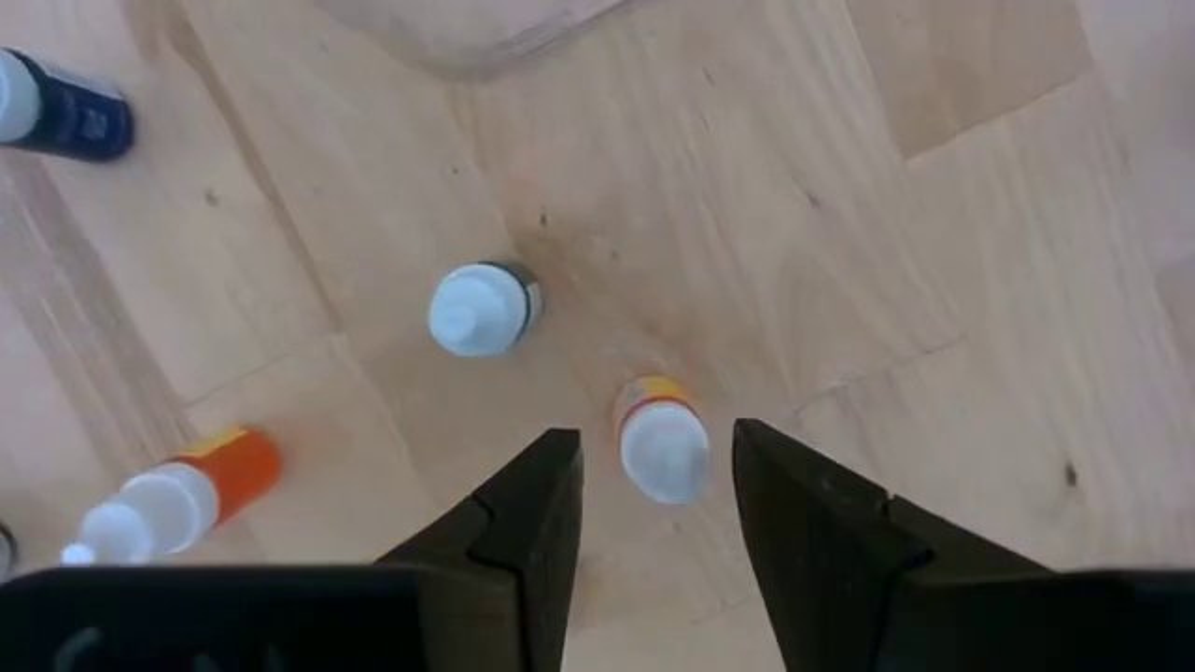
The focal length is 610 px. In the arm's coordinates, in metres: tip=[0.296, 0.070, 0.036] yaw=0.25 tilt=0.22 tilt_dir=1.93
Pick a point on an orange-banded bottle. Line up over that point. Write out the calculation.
Orange-banded bottle: pixel (661, 443)
Spot straight below the gripper: (657, 439)
Error right in the image ≈ 0.000 m
Error up in the image ≈ 0.000 m
Image right, in the arm's axes = (cos(yaw), sin(yaw)) = (cos(0.25), sin(0.25)) = (0.969, 0.247)
Image up, in the arm's axes = (-sin(yaw), cos(yaw)) = (-0.247, 0.969)
Move = error right * image right + error up * image up = 0.000 * (0.969, 0.247) + 0.000 * (-0.247, 0.969) = (0.000, 0.000) m
New position = tip + move = (0.296, 0.070) + (0.000, 0.000) = (0.296, 0.070) m
Length of the move = sqrt(0.000^2 + 0.000^2) = 0.000 m
Lined up before moving (within 0.02 m)? 0.000 < 0.02, so yes
